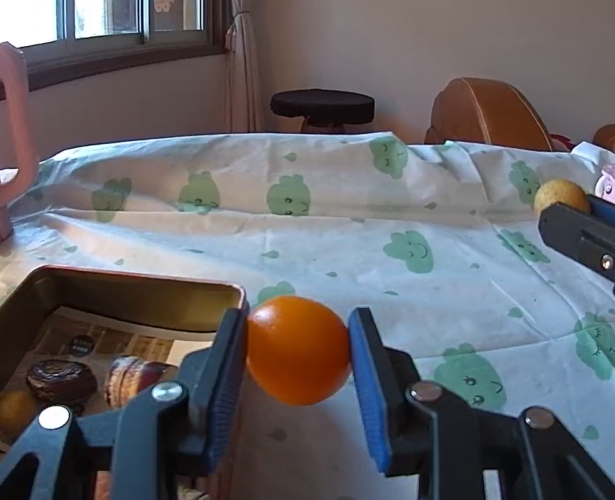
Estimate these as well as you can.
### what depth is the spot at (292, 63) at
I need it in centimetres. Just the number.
233.8

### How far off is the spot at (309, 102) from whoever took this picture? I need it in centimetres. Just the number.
196.0

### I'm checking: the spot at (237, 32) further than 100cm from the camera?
yes

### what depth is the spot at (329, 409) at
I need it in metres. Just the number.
0.193

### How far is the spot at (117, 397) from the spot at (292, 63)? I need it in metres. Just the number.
2.545

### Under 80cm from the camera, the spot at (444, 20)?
no

